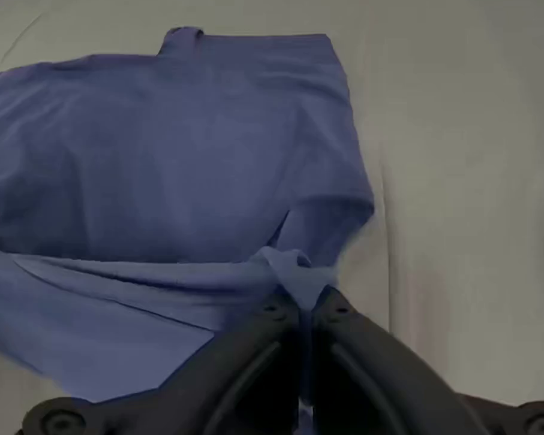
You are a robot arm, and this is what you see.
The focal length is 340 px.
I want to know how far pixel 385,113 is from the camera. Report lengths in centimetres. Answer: Pixel 385,113 sits about 30.9 cm away.
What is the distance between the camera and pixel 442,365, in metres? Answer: I'd estimate 0.201 m.
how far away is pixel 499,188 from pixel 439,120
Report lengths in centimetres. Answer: Best guess: 9.2 cm.
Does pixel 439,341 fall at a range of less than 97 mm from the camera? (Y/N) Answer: N
